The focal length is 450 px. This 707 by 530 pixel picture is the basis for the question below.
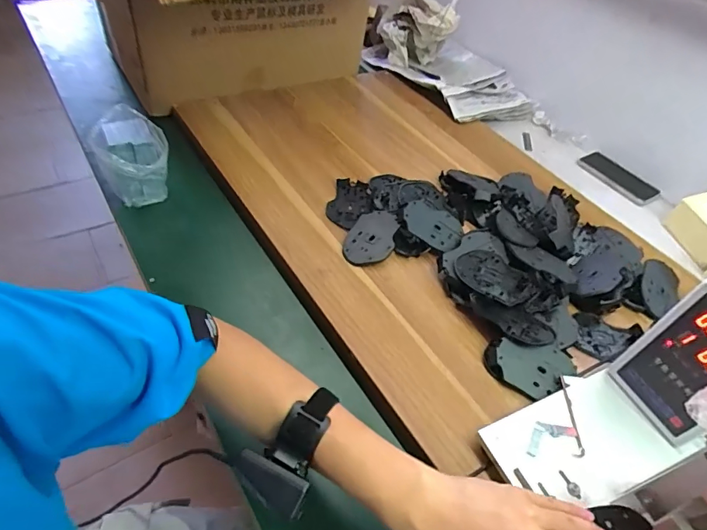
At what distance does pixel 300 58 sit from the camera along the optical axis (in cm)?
93.8

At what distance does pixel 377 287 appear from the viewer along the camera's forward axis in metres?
0.649

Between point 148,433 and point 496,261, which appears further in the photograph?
point 148,433

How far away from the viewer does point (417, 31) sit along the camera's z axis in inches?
42.85

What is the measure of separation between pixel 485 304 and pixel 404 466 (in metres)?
0.300

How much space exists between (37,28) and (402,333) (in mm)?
1177

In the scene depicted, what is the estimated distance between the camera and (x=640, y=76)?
1085 mm

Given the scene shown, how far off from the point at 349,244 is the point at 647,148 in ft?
3.019

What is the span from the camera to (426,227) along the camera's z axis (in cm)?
70.0

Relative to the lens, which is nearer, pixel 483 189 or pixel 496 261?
pixel 496 261

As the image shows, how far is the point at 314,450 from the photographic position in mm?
376

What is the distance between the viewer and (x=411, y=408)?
0.529 meters

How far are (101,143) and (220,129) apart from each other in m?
0.265

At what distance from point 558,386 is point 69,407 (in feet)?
1.679

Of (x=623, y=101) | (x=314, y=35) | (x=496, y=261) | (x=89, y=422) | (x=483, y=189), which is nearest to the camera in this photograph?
(x=89, y=422)

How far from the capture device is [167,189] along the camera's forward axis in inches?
29.93

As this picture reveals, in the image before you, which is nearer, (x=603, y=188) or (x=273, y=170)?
(x=273, y=170)

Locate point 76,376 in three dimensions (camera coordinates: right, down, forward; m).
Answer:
(-0.190, 0.077, 0.309)

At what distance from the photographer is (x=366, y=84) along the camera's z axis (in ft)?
3.447

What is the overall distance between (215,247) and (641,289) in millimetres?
657

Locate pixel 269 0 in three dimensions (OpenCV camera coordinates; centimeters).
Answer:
(-15.3, -47.8, 81.4)

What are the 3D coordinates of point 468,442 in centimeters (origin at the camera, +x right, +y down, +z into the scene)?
(13.1, 20.1, 50.9)

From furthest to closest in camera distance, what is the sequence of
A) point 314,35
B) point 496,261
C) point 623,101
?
point 623,101
point 314,35
point 496,261
